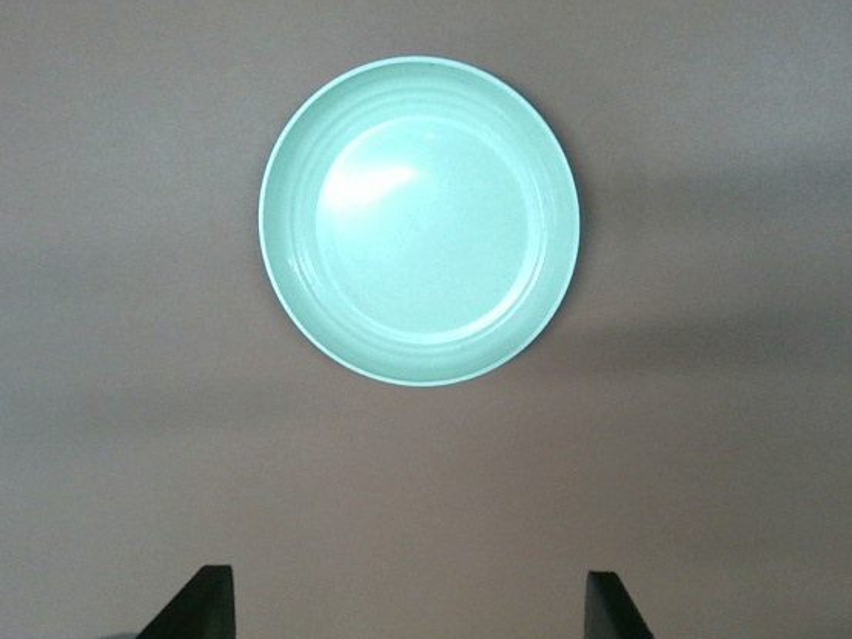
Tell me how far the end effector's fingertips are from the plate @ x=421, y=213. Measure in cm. 27.7 centimeters
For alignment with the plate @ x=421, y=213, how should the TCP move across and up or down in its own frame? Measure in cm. 0.8 centimeters left, 14.6 centimeters up
